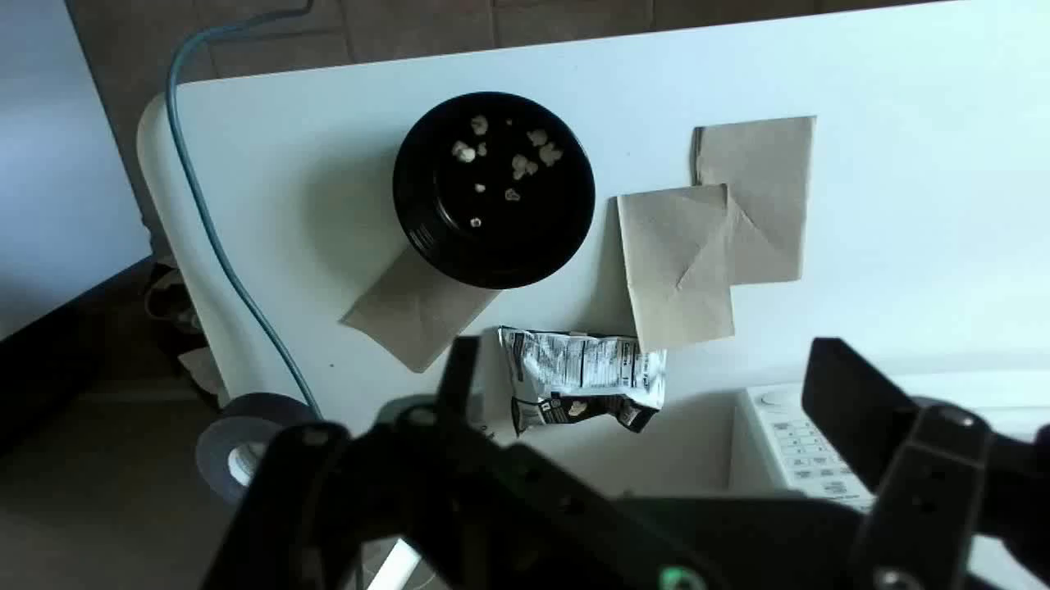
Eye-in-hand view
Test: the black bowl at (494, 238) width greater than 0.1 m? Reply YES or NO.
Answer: YES
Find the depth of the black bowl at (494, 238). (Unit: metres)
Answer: ~0.594 m
